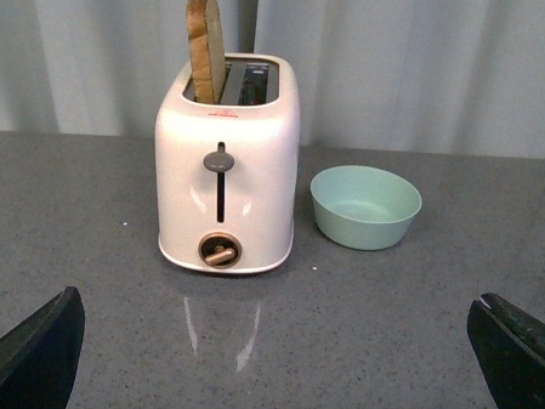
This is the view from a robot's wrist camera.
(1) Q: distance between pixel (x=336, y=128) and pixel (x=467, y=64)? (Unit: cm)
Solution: ~19 cm
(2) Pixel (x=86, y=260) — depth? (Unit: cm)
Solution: ~48 cm
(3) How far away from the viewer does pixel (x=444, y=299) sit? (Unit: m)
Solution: ~0.47 m
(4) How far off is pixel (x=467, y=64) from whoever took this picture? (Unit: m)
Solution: ~0.68 m
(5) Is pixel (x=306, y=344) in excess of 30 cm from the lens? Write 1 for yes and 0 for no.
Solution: 1
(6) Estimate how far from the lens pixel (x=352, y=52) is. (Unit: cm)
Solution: ~67 cm
